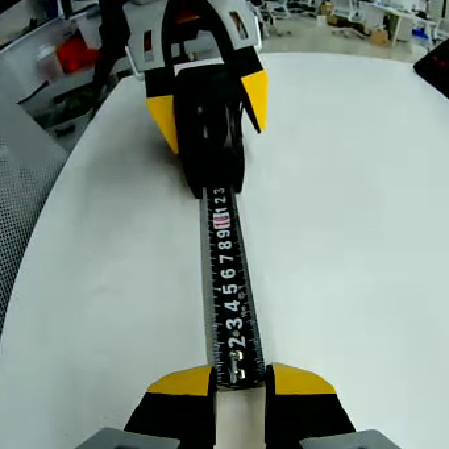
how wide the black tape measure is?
2.3 centimeters

